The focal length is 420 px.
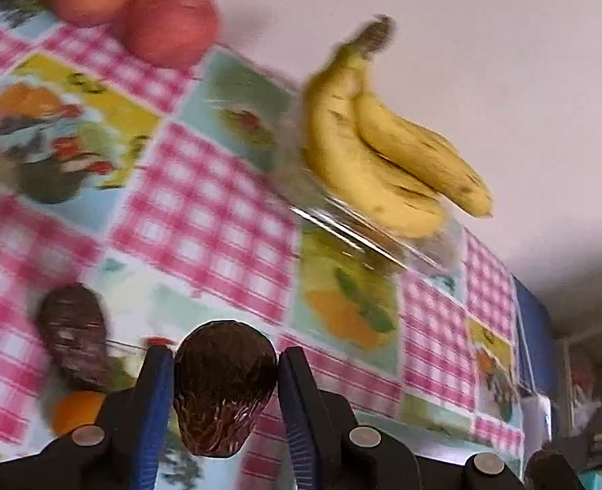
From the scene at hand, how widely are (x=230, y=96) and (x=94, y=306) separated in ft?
0.78

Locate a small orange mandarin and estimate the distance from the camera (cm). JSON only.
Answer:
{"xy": [78, 411], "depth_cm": 15.4}

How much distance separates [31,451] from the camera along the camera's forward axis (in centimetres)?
15.4

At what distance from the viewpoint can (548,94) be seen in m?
0.37

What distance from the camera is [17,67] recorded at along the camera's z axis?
0.22 metres

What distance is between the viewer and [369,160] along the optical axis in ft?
1.01

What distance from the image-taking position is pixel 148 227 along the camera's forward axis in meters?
0.24

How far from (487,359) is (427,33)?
34.8 cm

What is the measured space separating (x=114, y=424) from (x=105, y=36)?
0.33 metres

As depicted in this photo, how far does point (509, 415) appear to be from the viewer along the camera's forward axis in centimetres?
41.7

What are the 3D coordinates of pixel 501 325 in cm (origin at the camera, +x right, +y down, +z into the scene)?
(26.6, 10.2, 49.7)

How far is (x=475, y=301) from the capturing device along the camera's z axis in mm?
474

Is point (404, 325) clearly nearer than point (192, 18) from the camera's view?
No

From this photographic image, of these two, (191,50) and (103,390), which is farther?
(191,50)

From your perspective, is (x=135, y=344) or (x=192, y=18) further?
(x=192, y=18)

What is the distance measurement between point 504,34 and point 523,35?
0.02 m

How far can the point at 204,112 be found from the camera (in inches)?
12.66

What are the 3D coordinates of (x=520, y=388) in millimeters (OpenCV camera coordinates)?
(300, 185, 480)
